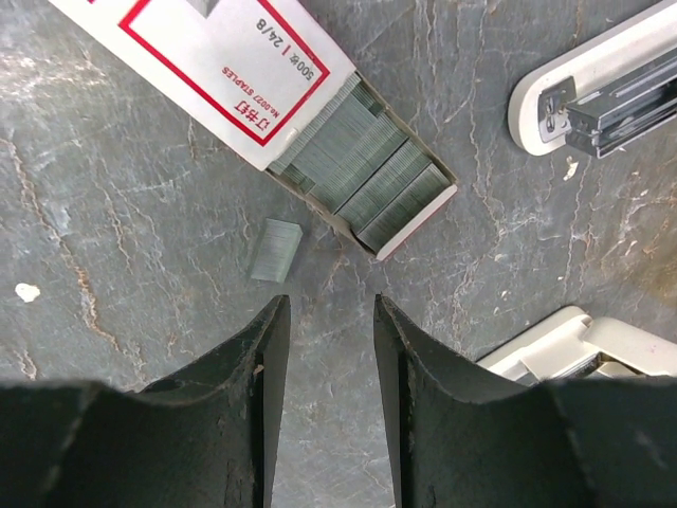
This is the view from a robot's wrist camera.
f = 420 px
| the small white crumb at x=26, y=291 lateral offset from jaws | left: 4 inches |
